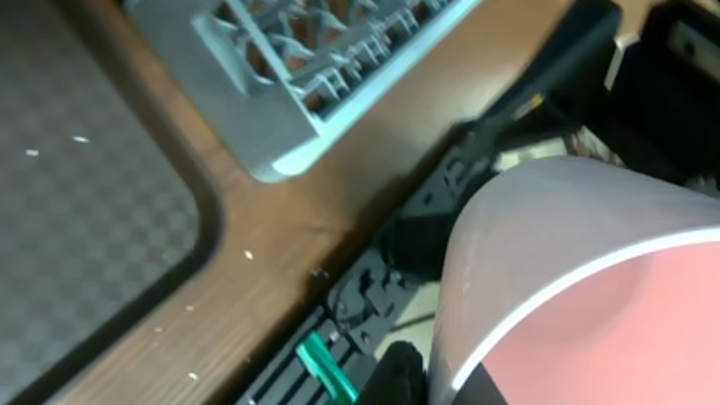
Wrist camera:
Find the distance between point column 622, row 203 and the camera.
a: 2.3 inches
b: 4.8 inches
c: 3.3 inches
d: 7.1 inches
c
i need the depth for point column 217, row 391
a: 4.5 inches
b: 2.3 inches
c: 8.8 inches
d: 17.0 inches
d
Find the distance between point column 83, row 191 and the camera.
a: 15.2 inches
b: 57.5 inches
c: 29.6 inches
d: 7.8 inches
a
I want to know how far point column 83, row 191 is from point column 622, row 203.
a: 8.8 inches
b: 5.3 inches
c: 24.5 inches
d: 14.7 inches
d
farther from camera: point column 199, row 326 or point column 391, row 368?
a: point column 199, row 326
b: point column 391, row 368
a
